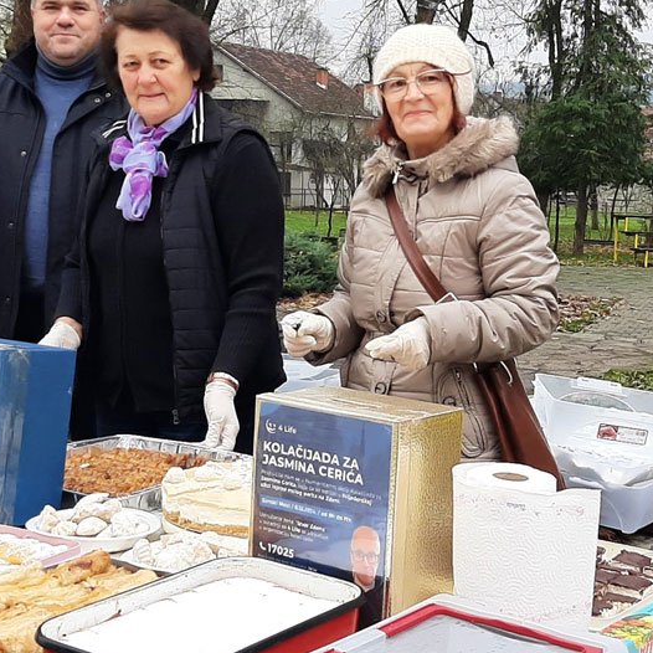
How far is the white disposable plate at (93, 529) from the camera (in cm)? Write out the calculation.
Edge pixels: (25, 527), (161, 527)
True size ≈ 24.3 cm
Apparent size = 161 - 25 = 136 px
Focal length ≈ 1100 px
Depth = focal length × true size / apparent size = 1100 × 24.3 / 136 = 196.5 cm
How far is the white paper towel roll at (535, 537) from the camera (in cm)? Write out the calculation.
Edge pixels: (525, 467), (525, 620)
True size ≈ 21.4 cm
Apparent size = 620 - 467 = 153 px
Depth = focal length × true size / apparent size = 1100 × 21.4 / 153 = 153.9 cm
